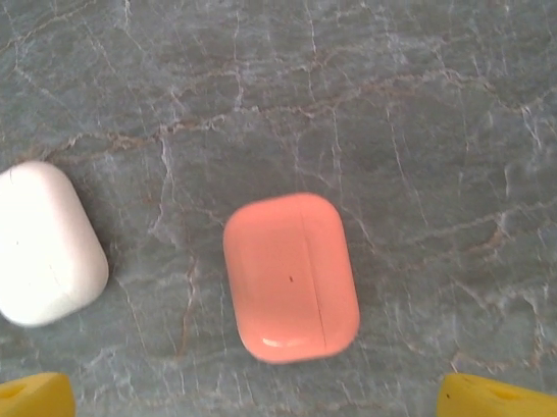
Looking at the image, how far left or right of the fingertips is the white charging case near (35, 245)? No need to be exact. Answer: Left by 8 cm
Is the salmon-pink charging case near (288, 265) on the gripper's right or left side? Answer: Right
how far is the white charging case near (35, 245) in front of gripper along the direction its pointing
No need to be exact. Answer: 6 cm
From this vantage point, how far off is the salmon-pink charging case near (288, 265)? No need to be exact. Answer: 14 cm
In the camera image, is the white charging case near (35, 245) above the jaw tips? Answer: Yes
